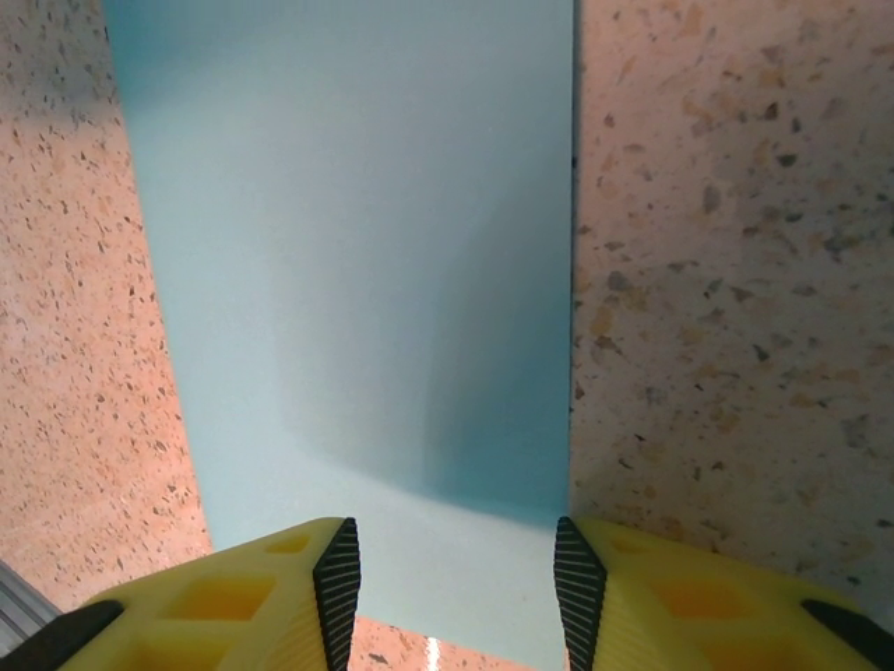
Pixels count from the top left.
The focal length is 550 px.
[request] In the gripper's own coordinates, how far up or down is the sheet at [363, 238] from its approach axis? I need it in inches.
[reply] It's 1.8 in up.
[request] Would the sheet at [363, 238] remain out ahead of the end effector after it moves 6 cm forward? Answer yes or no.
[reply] No
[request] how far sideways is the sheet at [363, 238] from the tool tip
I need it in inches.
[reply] Best guess: 0.7 in left.
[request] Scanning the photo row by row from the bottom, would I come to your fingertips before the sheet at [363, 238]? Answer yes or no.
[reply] Yes.
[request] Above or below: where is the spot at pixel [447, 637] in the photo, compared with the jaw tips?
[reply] The spot at pixel [447, 637] appears below the jaw tips in the photo.
